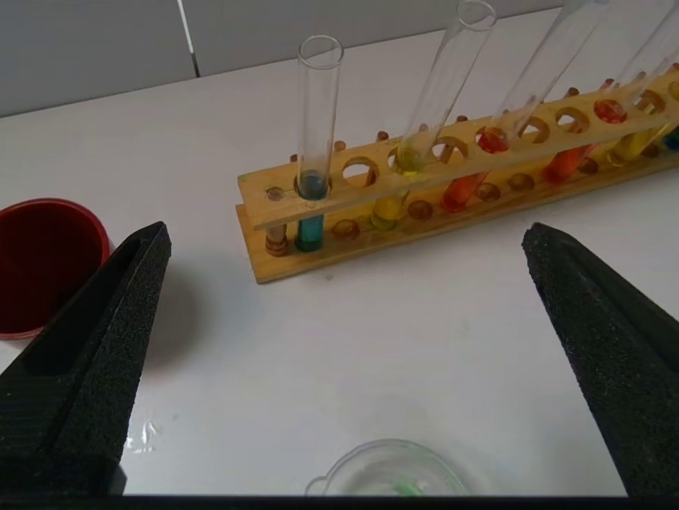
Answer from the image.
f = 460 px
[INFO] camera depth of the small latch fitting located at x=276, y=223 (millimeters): Not in the image
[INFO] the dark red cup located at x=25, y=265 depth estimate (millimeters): 271
